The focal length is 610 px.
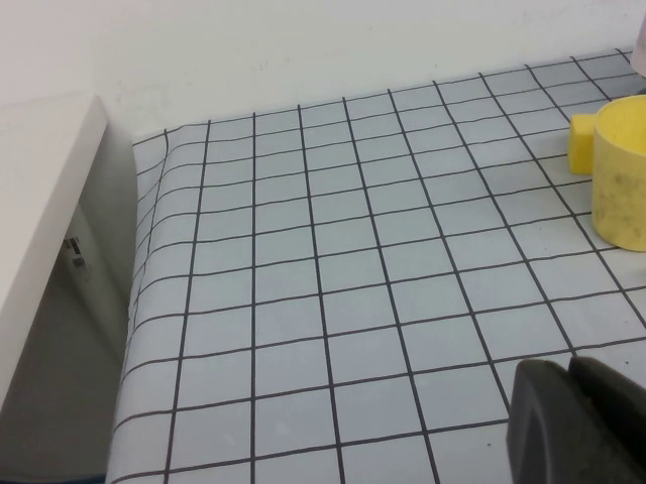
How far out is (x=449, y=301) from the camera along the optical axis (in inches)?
17.23

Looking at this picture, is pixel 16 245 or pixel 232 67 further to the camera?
pixel 232 67

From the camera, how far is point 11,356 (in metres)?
0.428

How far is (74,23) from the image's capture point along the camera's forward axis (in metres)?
0.617

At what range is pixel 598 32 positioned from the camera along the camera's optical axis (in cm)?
67.7

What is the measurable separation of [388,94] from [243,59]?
0.161 m

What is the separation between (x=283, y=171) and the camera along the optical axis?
59.9cm

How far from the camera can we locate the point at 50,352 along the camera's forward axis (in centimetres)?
74.6

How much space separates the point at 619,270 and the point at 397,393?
0.614ft

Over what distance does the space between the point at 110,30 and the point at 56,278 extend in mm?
276

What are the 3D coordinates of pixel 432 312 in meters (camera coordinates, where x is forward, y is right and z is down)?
(0.432, 0.075, 0.046)

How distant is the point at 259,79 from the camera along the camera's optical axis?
0.669 meters

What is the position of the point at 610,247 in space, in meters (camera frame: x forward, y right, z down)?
(0.457, 0.210, 0.001)

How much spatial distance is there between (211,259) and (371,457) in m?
0.227

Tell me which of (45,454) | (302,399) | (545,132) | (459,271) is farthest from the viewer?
(45,454)

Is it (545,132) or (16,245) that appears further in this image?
(545,132)

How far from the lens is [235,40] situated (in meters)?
0.641

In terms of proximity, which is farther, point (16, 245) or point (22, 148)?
point (22, 148)

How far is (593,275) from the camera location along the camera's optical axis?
43.8 centimetres

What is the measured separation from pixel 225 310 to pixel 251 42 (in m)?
0.318

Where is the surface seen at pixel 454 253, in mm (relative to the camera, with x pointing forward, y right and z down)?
(476, 100, 6)

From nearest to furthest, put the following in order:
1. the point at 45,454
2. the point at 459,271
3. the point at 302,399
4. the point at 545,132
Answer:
the point at 302,399, the point at 459,271, the point at 545,132, the point at 45,454

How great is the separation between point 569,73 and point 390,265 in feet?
1.143
